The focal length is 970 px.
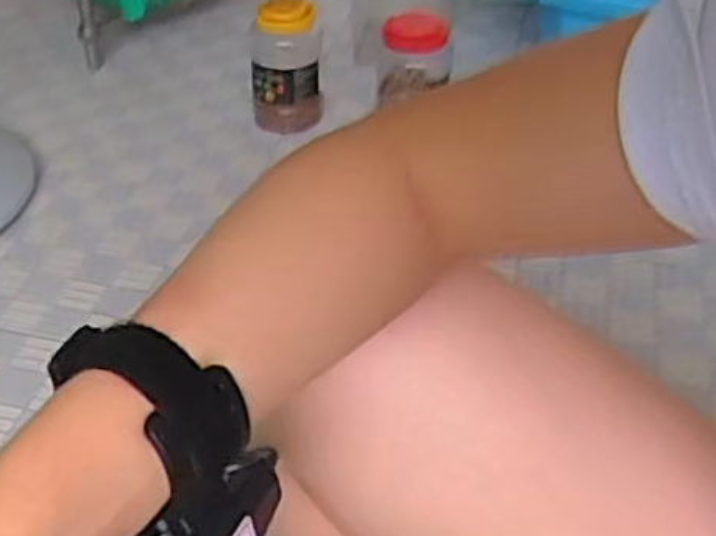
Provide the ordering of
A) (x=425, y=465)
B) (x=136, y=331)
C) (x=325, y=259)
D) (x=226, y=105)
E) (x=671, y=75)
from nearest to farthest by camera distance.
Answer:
(x=671, y=75), (x=136, y=331), (x=325, y=259), (x=425, y=465), (x=226, y=105)

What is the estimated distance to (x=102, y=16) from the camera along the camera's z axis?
5.291ft

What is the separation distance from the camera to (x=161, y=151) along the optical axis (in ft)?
4.594

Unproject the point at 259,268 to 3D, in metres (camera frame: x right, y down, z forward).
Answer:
(-0.032, 0.000, 0.310)

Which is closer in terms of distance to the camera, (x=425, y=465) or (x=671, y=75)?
(x=671, y=75)

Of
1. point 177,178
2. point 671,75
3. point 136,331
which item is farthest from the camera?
point 177,178

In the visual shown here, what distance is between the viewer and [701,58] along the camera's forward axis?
0.852ft

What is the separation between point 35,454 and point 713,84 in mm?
205

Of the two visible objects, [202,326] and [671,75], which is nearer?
[671,75]

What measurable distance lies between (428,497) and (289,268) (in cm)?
13.5

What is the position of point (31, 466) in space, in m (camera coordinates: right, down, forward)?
(-0.087, 0.053, 0.256)

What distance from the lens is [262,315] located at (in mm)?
315

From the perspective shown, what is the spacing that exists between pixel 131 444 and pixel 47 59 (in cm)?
146.8

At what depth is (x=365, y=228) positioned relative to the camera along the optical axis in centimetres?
33.1

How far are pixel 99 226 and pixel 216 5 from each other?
666 mm

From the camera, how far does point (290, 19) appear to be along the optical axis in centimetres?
135.7

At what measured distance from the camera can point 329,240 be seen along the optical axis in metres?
0.324

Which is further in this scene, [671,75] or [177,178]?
[177,178]

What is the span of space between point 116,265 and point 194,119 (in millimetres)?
364

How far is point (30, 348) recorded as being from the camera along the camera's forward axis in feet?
3.471

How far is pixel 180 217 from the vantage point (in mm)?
1309

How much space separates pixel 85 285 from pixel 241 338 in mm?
882

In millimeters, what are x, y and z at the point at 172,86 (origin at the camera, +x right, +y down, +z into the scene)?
(-300, -293, 1523)
